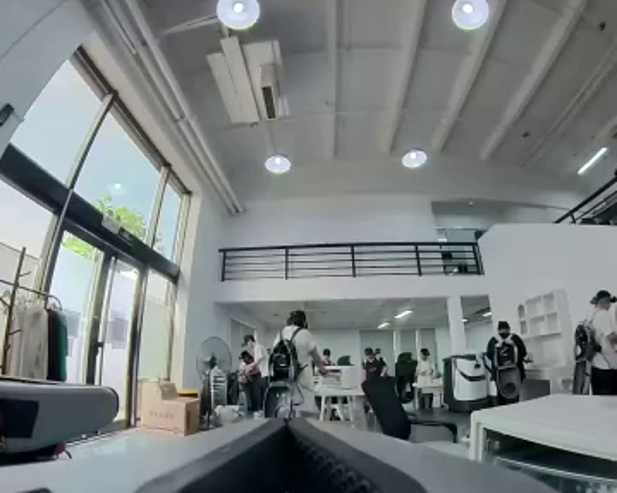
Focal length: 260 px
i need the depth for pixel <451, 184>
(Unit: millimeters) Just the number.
5676

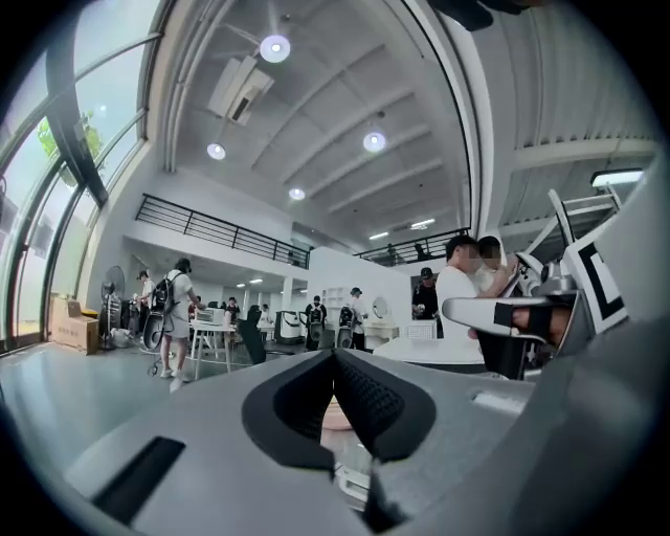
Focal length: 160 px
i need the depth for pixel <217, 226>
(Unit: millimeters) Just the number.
3873

